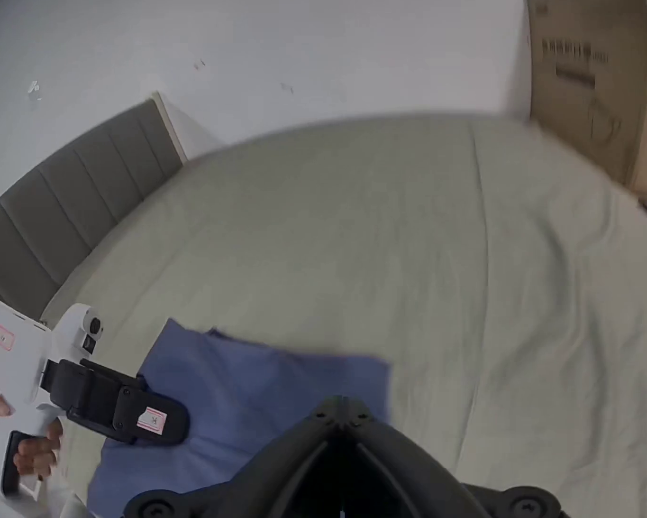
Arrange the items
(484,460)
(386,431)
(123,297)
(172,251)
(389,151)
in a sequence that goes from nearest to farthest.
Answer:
1. (386,431)
2. (484,460)
3. (123,297)
4. (172,251)
5. (389,151)

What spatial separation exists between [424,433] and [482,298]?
148 millimetres

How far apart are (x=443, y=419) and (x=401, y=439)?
0.460ft

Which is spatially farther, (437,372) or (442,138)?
(442,138)

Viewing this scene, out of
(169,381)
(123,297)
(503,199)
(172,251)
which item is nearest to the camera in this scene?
(169,381)

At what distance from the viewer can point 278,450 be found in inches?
2.53

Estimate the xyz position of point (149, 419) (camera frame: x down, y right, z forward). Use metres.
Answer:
(0.126, -0.146, 0.164)

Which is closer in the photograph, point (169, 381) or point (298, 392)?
point (298, 392)

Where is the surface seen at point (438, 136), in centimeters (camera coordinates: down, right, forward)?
(-32.3, 29.0, 61.8)

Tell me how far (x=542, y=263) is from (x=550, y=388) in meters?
0.157

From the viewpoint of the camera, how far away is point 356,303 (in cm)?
27.5

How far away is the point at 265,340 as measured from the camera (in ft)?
0.868

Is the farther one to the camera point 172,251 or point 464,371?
point 172,251

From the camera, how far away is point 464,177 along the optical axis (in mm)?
428

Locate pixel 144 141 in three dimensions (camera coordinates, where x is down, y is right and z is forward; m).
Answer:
(-0.499, -0.736, 0.897)

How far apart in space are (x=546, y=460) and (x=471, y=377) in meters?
0.098

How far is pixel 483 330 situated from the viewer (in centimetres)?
21.4

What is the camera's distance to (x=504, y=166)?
1.450 feet

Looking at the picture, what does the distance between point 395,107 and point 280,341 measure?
96.1 cm

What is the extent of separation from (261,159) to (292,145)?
10.8 centimetres

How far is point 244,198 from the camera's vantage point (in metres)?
0.551

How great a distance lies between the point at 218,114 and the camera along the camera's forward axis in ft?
3.341

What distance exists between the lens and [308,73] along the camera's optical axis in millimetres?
867
